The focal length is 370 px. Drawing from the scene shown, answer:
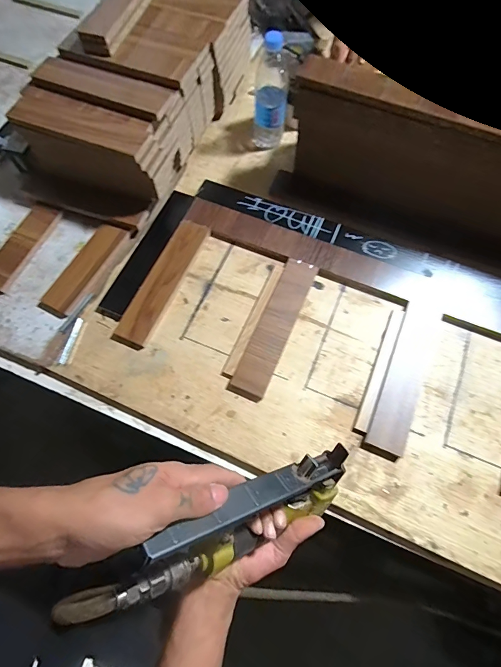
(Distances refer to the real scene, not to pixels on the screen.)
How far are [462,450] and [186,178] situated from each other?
0.749m

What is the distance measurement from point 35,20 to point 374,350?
1.361 m

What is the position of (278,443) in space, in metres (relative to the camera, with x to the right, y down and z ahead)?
(0.046, 0.179, 0.594)

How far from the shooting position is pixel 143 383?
2.089ft

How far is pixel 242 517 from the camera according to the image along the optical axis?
0.296 metres

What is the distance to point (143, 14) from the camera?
75.9 centimetres

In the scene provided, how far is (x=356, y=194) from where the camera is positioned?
76.7 cm

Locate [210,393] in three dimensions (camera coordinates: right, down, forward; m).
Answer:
(-0.067, 0.101, 0.623)

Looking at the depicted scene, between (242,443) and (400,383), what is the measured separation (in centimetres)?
28.0

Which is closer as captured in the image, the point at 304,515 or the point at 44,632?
the point at 44,632

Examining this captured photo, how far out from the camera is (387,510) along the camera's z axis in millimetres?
551

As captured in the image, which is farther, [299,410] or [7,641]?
[299,410]

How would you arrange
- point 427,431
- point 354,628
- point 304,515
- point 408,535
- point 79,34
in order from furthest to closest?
point 354,628
point 79,34
point 427,431
point 408,535
point 304,515

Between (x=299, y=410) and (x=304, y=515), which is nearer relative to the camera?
(x=304, y=515)

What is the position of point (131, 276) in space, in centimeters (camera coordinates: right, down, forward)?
(-22.7, -10.8, 70.2)

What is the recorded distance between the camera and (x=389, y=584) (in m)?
1.155

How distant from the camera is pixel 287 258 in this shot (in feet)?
2.325

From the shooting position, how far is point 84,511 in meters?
0.231

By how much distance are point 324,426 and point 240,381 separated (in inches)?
6.13

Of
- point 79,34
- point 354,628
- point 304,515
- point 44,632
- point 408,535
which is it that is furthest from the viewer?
point 354,628

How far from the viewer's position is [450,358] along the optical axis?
0.641 metres

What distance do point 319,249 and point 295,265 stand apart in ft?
0.191

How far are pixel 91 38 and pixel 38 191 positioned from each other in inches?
12.01
